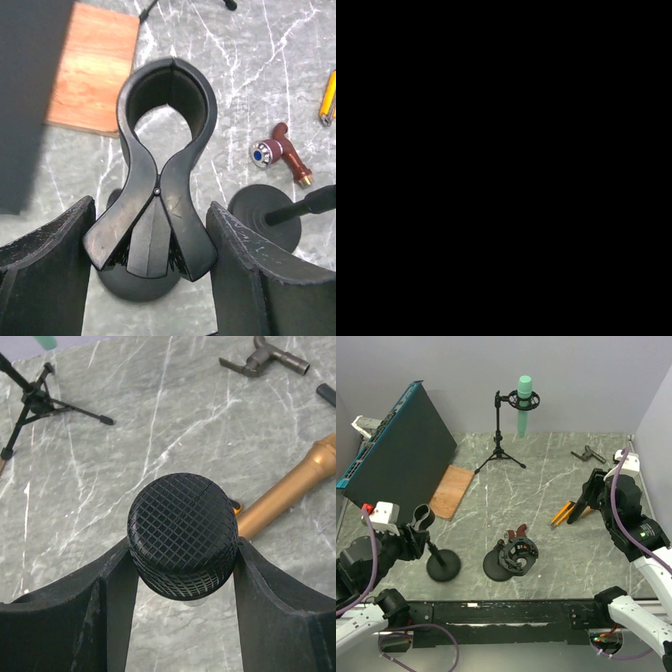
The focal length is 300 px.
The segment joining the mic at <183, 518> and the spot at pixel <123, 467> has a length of 39.8 cm.
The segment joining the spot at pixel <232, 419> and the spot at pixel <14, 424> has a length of 39.0 cm.
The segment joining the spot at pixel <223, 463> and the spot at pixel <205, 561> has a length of 36.5 cm.
